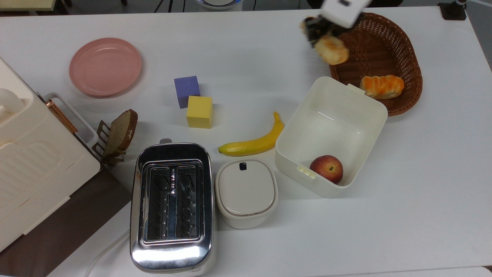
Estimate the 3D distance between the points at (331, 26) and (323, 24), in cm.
1.8
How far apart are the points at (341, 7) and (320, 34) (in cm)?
15.3
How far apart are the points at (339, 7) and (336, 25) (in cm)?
14.8
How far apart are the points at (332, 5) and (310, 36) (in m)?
0.153
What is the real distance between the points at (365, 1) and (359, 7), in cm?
1.6
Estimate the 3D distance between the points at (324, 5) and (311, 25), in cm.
11.0
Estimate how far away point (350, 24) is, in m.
0.620
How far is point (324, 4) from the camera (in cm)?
61.7
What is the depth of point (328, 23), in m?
0.735
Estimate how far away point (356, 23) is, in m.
0.768
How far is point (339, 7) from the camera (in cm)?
61.4
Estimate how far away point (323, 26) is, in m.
0.746
